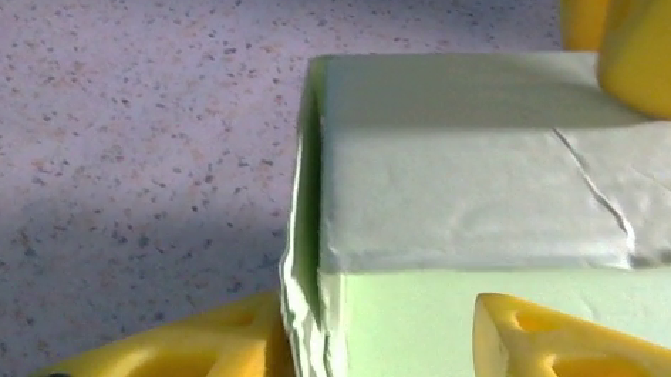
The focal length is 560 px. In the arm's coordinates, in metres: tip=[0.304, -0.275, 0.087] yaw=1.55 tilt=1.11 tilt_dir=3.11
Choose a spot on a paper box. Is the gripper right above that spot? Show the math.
Paper box: at (458, 177)
Where the gripper would land: (385, 323)
Gap right in the image: about 0.011 m
Gap up in the image: about 0.015 m
Image right, in the arm's axes = (cos(yaw), sin(yaw)) = (cos(1.55), sin(1.55)) = (0.021, 1.000)
Image up, in the arm's axes = (-sin(yaw), cos(yaw)) = (-1.000, 0.021)
Move = gap right * image right + gap up * image up = 0.011 * (0.021, 1.000) + 0.015 * (-1.000, 0.021) = (-0.015, 0.011) m
New position = tip + move = (0.304, -0.275) + (-0.015, 0.011) = (0.289, -0.264) m
Length of the move = sqrt((-0.015)^2 + 0.011^2) = 0.019 m
Lined up (within 0.02 m)? 0.019 < 0.02, so yes
